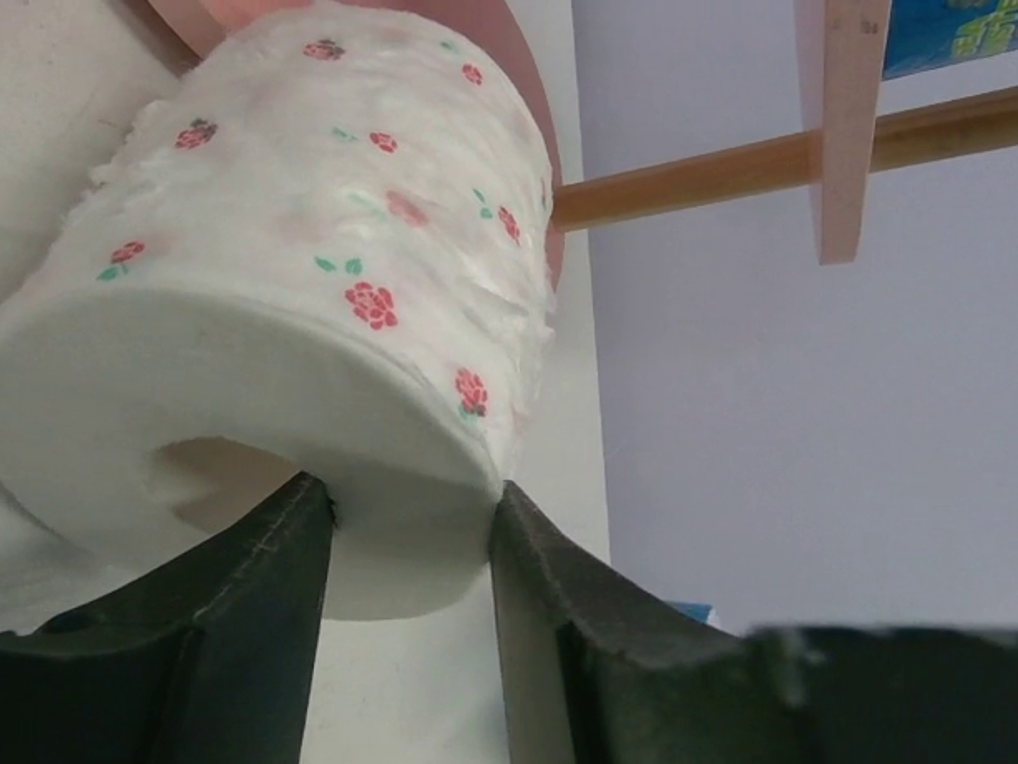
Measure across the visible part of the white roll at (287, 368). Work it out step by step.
Actual size ≈ 14.8 cm
Edges: (121, 562), (520, 98)
Apparent size = √((520 − 121)² + (562 − 98)²) = 612 px
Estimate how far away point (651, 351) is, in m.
0.677
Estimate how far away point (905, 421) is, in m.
0.584
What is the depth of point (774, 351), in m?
0.630
